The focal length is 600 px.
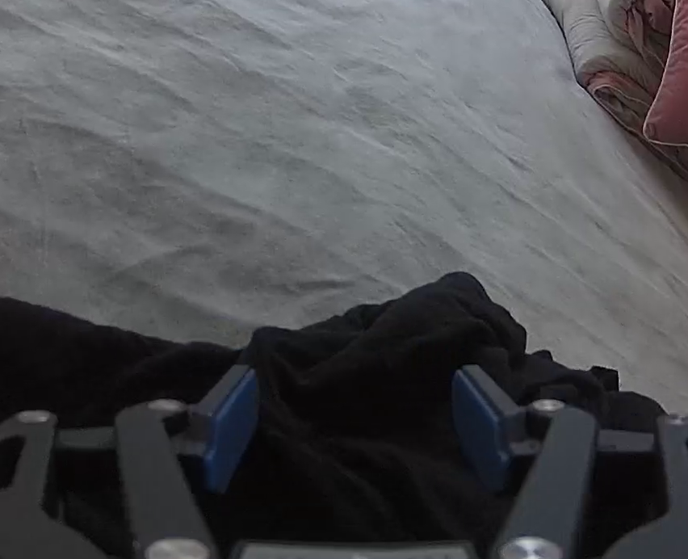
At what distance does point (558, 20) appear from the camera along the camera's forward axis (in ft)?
3.978

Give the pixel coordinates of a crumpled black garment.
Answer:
[359, 392]

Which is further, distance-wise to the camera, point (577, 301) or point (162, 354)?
point (577, 301)

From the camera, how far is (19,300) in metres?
0.160

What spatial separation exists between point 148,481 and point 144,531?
0.013 metres

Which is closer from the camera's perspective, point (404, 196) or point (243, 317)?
point (243, 317)

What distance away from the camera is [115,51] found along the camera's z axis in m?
0.277

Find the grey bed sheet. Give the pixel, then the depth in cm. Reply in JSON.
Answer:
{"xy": [118, 30], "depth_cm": 28.9}

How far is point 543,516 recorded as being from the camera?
2.55 inches

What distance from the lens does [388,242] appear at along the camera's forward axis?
1.034 feet

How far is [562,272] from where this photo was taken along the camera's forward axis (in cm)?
43.1

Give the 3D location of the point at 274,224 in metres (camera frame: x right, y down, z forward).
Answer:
(-0.031, -0.025, 0.270)

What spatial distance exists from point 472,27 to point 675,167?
52.1 cm

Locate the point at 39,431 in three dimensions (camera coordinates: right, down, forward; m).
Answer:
(-0.049, 0.025, 0.087)

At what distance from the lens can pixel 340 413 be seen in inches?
6.57

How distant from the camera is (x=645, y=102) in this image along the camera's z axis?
0.915 m

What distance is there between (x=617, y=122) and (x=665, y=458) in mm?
981

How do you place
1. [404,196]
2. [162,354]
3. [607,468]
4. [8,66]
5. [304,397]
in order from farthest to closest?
[404,196] > [8,66] > [162,354] > [304,397] > [607,468]

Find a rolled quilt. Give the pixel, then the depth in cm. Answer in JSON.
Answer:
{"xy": [618, 6], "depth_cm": 89.5}

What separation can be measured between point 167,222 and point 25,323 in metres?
0.088
